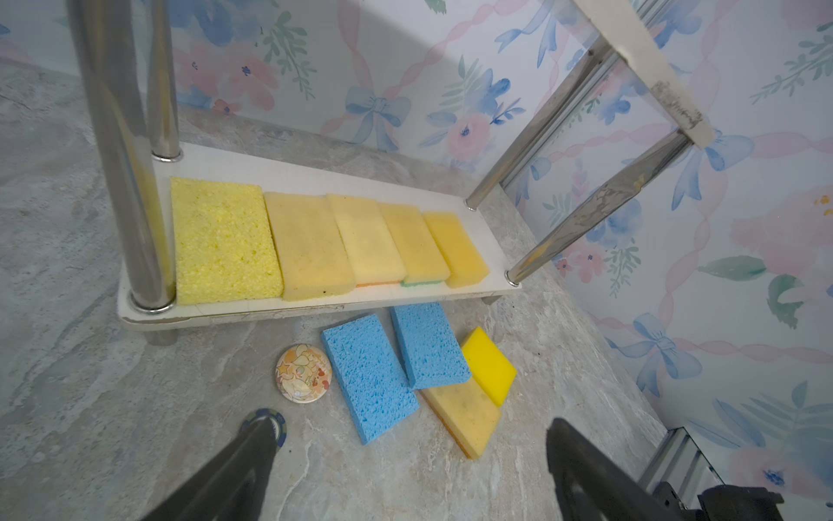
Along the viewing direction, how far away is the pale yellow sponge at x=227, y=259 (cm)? 25.0
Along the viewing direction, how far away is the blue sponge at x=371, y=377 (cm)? 33.3
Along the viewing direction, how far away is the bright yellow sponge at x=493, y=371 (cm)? 41.5
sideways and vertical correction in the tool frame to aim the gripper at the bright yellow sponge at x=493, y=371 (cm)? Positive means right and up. (12.3, -22.2)
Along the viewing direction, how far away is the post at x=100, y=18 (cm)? 9.4
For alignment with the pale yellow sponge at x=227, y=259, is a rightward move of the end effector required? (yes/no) No
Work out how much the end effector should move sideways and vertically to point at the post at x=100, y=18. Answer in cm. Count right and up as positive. (-9.9, 11.3)
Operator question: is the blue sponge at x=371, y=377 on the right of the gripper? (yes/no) No
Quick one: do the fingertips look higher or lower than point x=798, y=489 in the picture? Higher
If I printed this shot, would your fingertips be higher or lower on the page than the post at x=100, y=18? Lower
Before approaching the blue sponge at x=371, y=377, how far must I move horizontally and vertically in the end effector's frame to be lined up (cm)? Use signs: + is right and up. (-4.0, -16.6)
